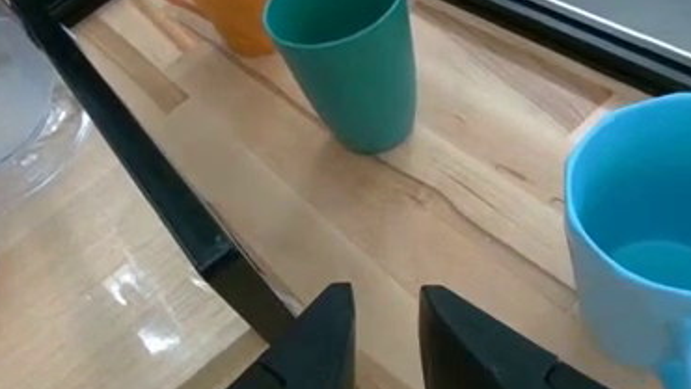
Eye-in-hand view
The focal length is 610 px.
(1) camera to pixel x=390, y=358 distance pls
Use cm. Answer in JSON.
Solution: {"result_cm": 30.5}
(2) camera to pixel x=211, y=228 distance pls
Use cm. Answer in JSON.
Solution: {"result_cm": 15.0}
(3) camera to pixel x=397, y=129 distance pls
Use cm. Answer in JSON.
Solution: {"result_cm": 37.4}
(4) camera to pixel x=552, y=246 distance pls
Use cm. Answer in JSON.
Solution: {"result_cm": 31.6}
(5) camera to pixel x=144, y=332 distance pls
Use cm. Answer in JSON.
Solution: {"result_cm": 17.7}
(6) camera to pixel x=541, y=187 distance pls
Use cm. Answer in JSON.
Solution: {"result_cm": 34.0}
